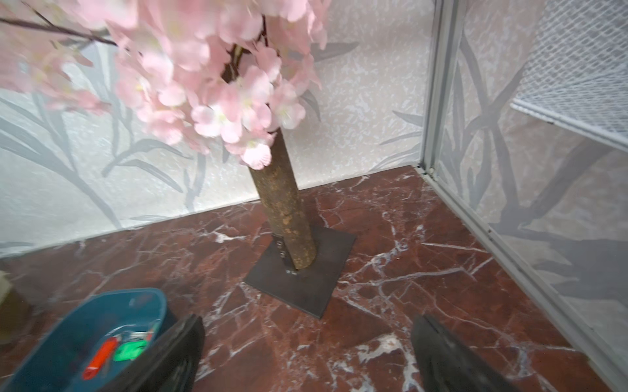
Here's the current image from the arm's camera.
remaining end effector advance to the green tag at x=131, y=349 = 13 cm
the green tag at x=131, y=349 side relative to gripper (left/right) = Left
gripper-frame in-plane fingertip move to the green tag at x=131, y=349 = Left by 26 cm; down by 24 cm
